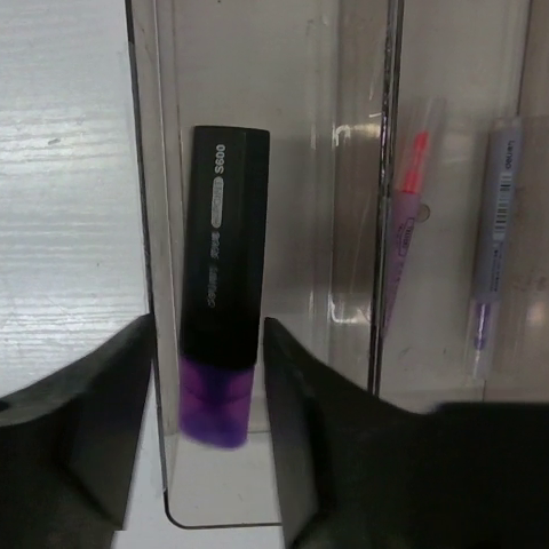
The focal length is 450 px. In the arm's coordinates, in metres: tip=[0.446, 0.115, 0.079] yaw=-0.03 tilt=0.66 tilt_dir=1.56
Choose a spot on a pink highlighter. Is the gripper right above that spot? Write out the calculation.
Pink highlighter: pixel (428, 114)
Going straight down, the gripper lands at: (207, 328)
Offset right in the picture: about 0.094 m
Offset up in the picture: about 0.075 m
Picture right, in the arm's axes = (cos(yaw), sin(yaw)) = (cos(-0.03), sin(-0.03)) = (1.000, -0.030)
Picture up, in the arm's axes = (-sin(yaw), cos(yaw)) = (0.030, 1.000)
Move = offset right * picture right + offset up * picture up = 0.094 * (1.000, -0.030) + 0.075 * (0.030, 1.000) = (0.096, 0.072) m
Target = tip + move = (0.446, 0.115) + (0.096, 0.072) = (0.542, 0.187) m
Length of the move = sqrt(0.096^2 + 0.072^2) = 0.120 m
Lined up (within 0.02 m)? 0.120 >= 0.02, so no
